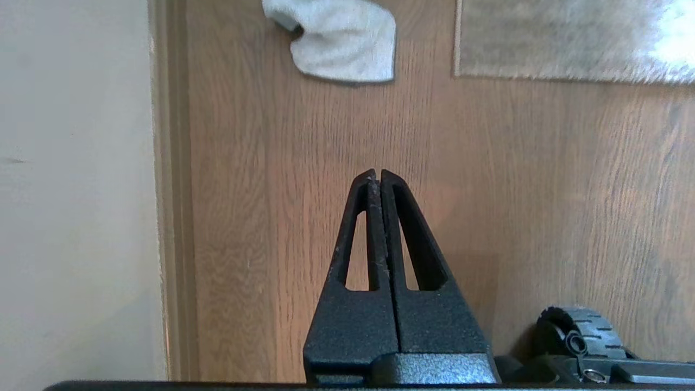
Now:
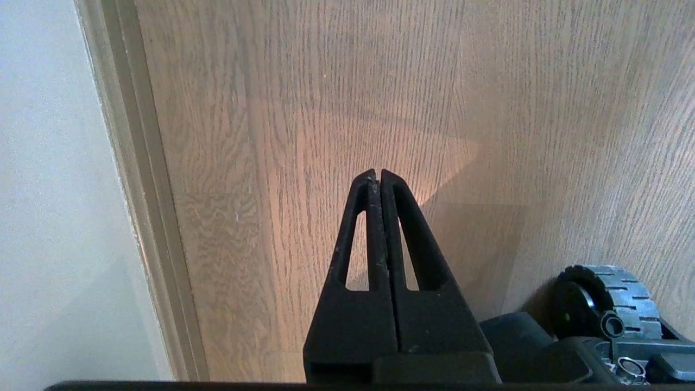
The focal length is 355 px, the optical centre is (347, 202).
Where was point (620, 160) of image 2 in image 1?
[570, 213]
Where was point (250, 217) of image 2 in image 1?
[259, 264]
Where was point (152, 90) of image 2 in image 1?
[190, 155]
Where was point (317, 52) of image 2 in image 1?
[323, 128]
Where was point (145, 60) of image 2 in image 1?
[189, 132]
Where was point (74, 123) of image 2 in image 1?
[135, 170]
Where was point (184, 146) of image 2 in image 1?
[210, 201]
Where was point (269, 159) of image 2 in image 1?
[280, 212]
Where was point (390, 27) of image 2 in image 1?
[378, 111]
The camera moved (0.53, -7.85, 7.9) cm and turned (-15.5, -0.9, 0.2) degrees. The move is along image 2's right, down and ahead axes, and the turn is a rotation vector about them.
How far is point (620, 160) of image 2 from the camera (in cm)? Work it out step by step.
Match in image 1: (570, 213)
Lens distortion: small
Without the rotation = (570, 213) rotated by (15.5, 0.9, -0.2) degrees = (584, 114)
Shift in y = 114 - 160 = -46 px
Pixels from centre = 114 - 202 = -88 px
Depth = (focal length × move down - pixels from centre × move ahead) / shift = (355 × (-7.85) - (-88) × 7.9) / (-46) = (-2786.75 - (-695.2)) / (-46) = -2091.55 / (-46) = 45.5 cm
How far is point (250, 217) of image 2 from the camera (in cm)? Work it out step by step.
Match in image 1: (259, 264)
Lens distortion: small
Without the rotation = (259, 264) rotated by (15.5, 0.9, -0.2) degrees = (266, 167)
Shift in y = 167 - 217 = -50 px
Pixels from centre = 167 - 202 = -35 px
Depth = (focal length × move down - pixels from centre × move ahead) / shift = (355 × (-7.85) - (-35) × 7.9) / (-50) = (-2786.75 - (-276.5)) / (-50) = -2510.25 / (-50) = 50.2 cm
